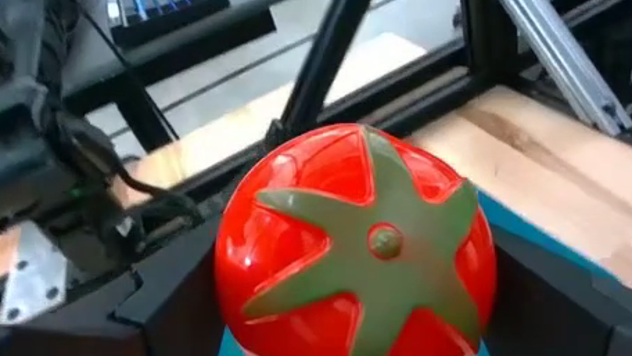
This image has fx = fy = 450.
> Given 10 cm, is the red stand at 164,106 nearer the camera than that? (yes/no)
I can't answer that: there isn't a red stand in the photo.
> If I drew a straight line from the spot at 230,234 to the spot at 143,254, how long would it be (cm)? Answer in a sentence.
That's roughly 31.5 cm.
> Hey, which is nearer the camera, the spot at 502,158 or the spot at 379,104? Tell me briefly.
Going with the spot at 502,158.
> Distance from camera: which is greater, the spot at 519,232 or the red toy tomato at 358,255? Tell me briefly.
The spot at 519,232.
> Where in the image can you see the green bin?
I don't see any green bin in this image.
